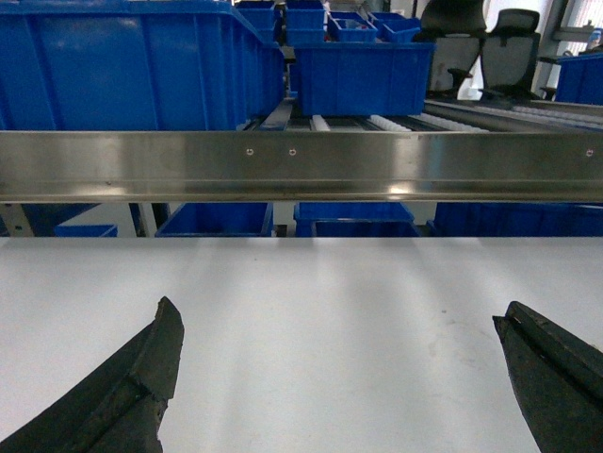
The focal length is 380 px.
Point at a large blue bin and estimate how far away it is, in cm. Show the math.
Position in the image: (580, 77)
Endpoints: (579, 56), (579, 103)
Size in the image = 103 - 56 = 47 px
Physical size ~ 14.8 cm
Depth = focal length * physical size / size in the image = 380 * 14.8 / 47 = 119.7 cm
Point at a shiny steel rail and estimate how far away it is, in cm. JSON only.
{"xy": [101, 167], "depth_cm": 50.6}
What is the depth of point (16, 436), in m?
0.068
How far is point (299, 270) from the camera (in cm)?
54.7
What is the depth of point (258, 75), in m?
0.796
